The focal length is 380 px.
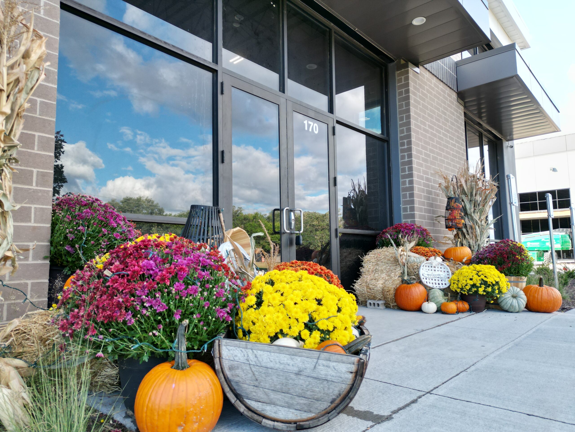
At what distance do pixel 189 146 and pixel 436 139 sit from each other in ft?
15.2

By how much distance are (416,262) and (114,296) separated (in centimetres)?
389

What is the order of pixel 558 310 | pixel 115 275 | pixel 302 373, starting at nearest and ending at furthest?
pixel 302 373 < pixel 115 275 < pixel 558 310

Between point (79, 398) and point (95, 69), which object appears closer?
point (79, 398)

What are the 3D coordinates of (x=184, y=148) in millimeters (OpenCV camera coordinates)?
(-915, -603, 3350)

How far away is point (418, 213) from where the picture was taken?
570 centimetres

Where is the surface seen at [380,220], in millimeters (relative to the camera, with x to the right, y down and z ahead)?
(1409, 70, 5695)

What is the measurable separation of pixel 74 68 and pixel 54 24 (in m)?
0.35

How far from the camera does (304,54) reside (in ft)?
15.5

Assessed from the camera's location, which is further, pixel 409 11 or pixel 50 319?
pixel 409 11

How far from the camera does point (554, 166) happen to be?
906 inches

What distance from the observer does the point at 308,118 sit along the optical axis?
4.62 meters

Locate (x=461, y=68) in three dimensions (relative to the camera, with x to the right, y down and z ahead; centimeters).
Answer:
(321, -272, 695)

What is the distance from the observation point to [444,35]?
5.12 metres

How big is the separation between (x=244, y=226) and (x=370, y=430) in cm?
256

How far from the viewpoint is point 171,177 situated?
322cm

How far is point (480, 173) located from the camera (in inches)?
245

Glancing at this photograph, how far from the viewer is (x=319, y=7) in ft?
15.5

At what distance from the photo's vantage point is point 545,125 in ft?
27.4

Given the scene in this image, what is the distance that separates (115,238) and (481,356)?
2.38m

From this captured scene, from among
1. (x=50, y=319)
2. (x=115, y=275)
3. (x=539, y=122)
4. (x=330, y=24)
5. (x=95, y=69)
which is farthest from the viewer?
(x=539, y=122)

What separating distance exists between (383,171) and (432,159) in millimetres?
1056

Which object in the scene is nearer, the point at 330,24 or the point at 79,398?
the point at 79,398
